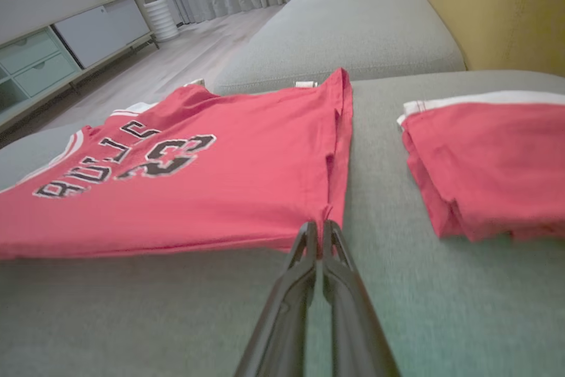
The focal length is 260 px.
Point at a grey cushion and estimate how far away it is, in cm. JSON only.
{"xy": [385, 38], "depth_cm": 51.7}
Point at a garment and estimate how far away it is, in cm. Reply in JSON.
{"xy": [529, 161], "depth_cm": 15.3}
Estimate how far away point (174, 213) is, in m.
0.185
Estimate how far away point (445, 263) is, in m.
0.161
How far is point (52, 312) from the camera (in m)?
0.187
